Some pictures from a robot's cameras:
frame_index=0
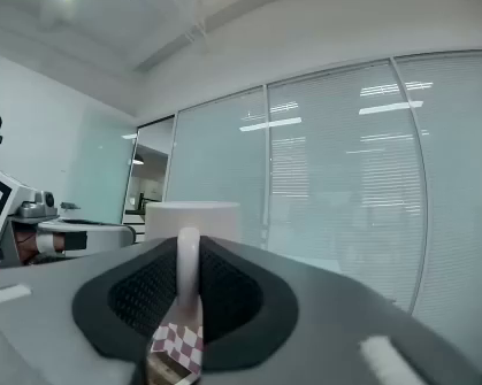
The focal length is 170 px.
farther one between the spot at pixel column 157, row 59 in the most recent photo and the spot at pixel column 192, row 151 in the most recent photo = The spot at pixel column 157, row 59 in the most recent photo.
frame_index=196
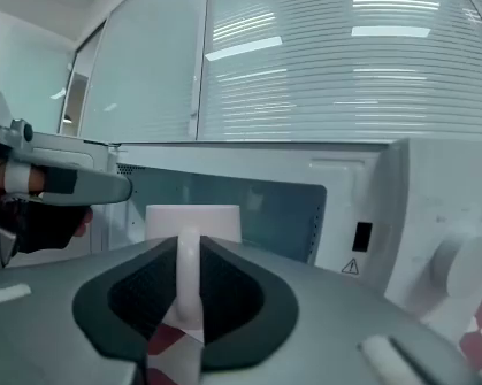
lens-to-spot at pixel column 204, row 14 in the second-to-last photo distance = 1.45 meters.
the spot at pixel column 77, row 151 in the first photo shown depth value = 1.65 meters.
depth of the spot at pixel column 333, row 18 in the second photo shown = 0.39 meters.
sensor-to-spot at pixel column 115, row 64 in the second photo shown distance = 0.76 meters.
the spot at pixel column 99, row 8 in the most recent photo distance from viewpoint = 0.89 meters.
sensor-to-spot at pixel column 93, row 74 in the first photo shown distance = 1.65 meters.
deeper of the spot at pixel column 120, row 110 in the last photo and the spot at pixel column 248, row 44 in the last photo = The spot at pixel column 120, row 110 in the last photo.
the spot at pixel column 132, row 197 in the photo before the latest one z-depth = 2.54 meters.
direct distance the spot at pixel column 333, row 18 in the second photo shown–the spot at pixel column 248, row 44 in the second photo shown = 0.31 meters.
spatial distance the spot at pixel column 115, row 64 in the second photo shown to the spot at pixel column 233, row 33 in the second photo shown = 0.90 meters.
